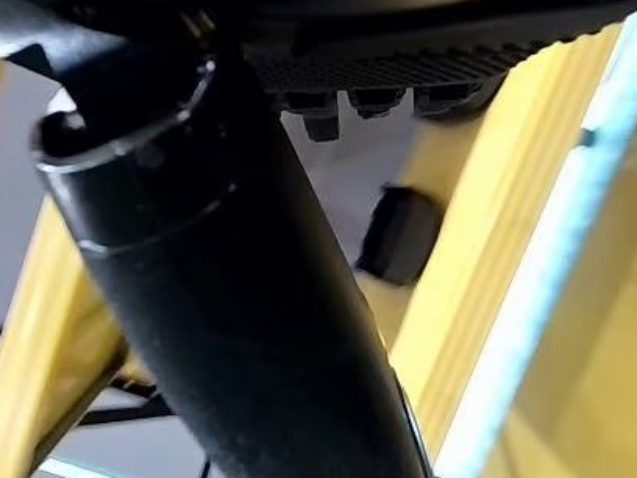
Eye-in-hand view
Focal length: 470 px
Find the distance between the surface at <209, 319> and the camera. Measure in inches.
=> 2.4 in.
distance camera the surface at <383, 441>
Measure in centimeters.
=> 7.8 cm.
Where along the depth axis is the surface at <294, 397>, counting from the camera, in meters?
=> 0.068 m.
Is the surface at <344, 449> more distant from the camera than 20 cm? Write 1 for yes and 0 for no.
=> 0
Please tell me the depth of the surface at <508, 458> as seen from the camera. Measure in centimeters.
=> 91.1 cm.
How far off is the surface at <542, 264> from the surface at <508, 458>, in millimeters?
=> 381 mm.
